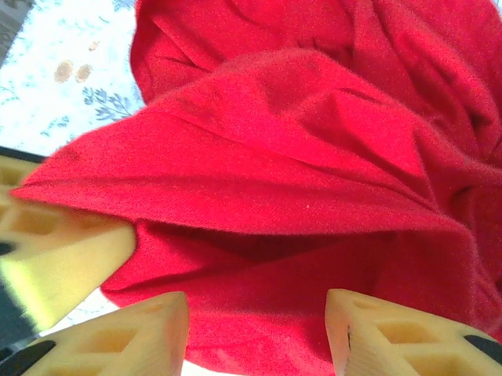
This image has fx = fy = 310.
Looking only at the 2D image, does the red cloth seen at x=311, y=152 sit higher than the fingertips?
Yes.
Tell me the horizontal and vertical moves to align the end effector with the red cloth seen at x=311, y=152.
Just 1.9 centimeters right and 3.8 centimeters up.
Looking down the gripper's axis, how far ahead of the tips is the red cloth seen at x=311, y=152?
Roughly 3.2 centimeters ahead of the tips.
